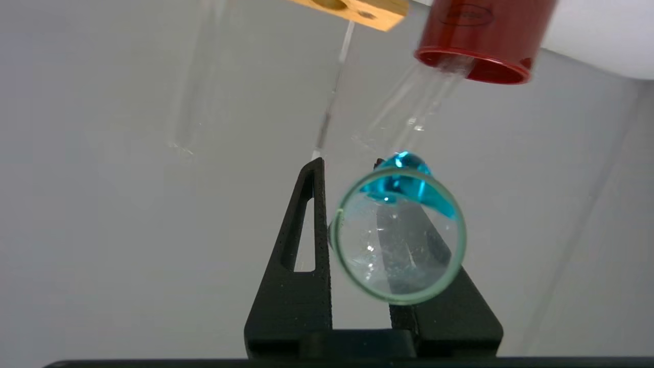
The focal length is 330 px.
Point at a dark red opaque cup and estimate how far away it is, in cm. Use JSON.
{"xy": [487, 29], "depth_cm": 19.7}
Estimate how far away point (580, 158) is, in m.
0.466
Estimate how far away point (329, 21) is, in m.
0.382
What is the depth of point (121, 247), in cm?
40.8
